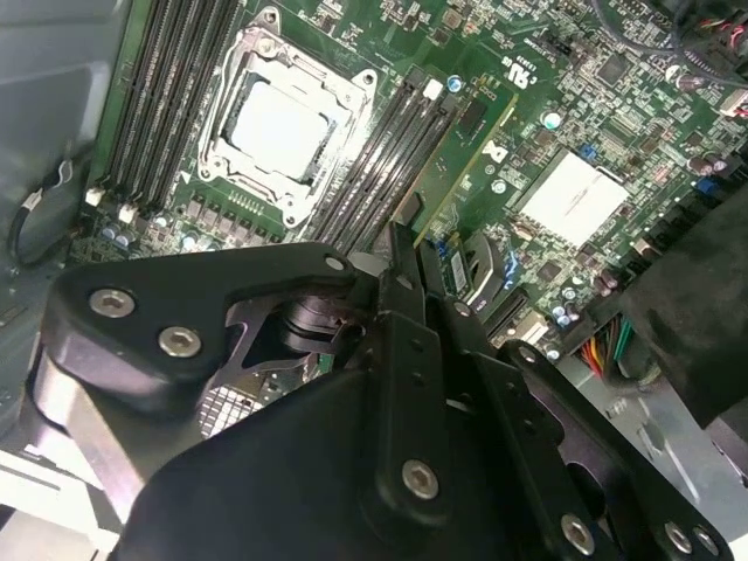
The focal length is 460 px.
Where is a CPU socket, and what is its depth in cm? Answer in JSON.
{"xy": [286, 122], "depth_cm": 24.6}
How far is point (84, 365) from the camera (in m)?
0.066
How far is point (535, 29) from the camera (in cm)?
22.2
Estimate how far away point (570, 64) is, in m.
0.230
